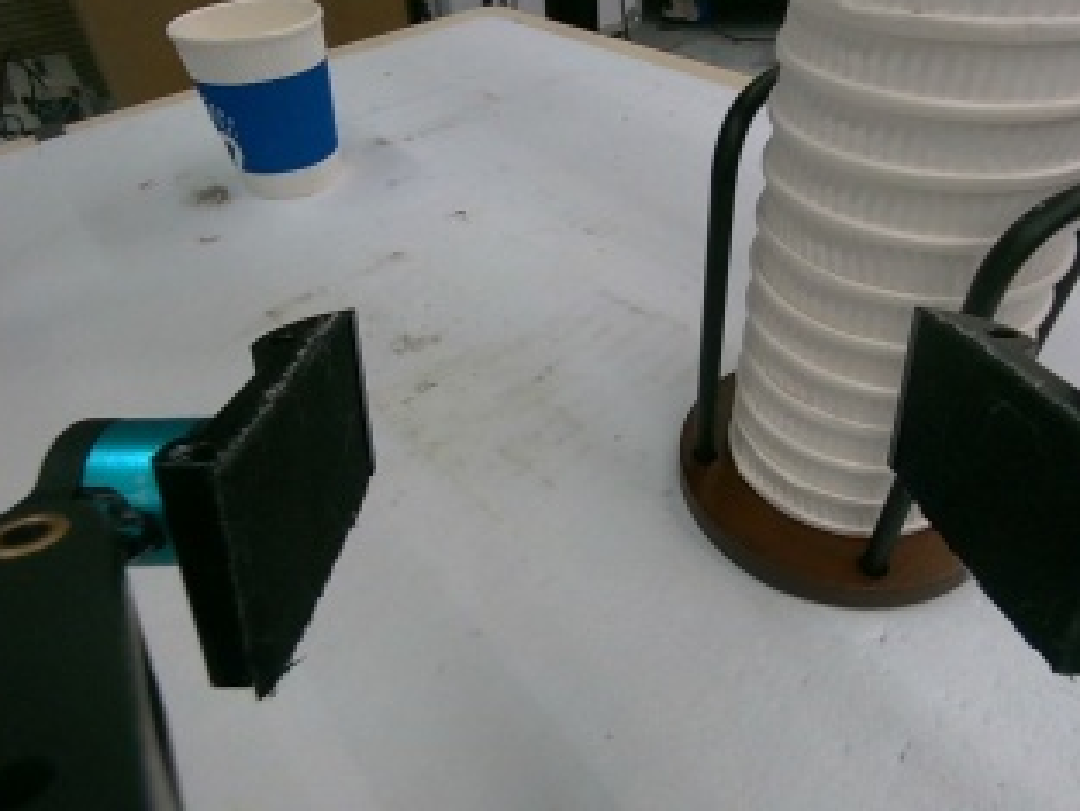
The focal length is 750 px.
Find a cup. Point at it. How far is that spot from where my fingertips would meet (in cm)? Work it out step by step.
Where the fingertips would meet: at (631, 439), depth ≈ 11.2 cm
Cup: at (250, 43), depth ≈ 37.2 cm
Ahead = object depth - fingertip depth = 37.2 - 11.2 = 26.0 cm
Right of the fingertips ≈ -17.0 cm
Down from the fingertips ≈ -18.2 cm
Distance = √(ahead² + right² + down²) = √(26.0² + (-17.0)² + (-18.2)²) = 36.0 cm
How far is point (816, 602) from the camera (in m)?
0.221
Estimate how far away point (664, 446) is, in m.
0.274
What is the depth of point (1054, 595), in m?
0.078
